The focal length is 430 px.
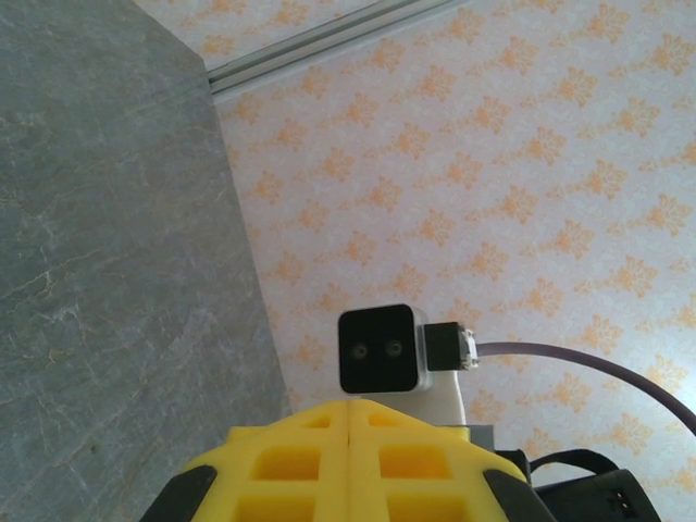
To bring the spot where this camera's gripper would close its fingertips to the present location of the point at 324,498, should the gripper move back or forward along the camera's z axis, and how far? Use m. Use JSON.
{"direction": "back", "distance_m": 0.037}

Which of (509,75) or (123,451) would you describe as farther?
(509,75)

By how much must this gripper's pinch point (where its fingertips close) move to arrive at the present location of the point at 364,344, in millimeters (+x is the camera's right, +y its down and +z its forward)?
(9, 2, 96)

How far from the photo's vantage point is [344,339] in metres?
0.194

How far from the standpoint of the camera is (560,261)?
61.7cm

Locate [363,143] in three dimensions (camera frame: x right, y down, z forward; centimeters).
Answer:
(3.4, -19.0, 68.2)

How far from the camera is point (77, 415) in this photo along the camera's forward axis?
1.001ft

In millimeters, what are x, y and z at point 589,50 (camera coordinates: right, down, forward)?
(353, -302, 604)

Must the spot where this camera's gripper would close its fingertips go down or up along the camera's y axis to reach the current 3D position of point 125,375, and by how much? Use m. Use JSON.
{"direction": "down", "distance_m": 0.061}

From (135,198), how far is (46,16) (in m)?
0.172

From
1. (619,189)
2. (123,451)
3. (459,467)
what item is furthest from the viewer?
(619,189)

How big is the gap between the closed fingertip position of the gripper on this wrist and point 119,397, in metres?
0.319

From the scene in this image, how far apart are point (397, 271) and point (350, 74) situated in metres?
0.325

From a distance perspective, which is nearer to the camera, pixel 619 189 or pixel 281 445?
pixel 281 445

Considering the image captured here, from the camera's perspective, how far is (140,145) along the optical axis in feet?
1.513

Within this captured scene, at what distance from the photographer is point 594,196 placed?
60.6 centimetres

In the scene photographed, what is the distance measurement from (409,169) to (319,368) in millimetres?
349

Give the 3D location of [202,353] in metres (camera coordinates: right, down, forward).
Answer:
(-0.154, 0.101, 0.470)

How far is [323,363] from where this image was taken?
0.695m

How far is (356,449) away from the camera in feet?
0.225

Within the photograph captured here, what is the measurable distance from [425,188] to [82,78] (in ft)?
1.509

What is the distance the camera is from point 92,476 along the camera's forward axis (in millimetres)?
304

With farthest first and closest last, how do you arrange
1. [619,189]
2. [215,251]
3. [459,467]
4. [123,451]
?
[619,189]
[215,251]
[123,451]
[459,467]

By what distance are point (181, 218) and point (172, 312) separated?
12.1 centimetres

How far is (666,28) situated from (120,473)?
2.698 ft

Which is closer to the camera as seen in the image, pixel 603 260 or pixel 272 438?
pixel 272 438

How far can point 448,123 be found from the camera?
2.137 feet
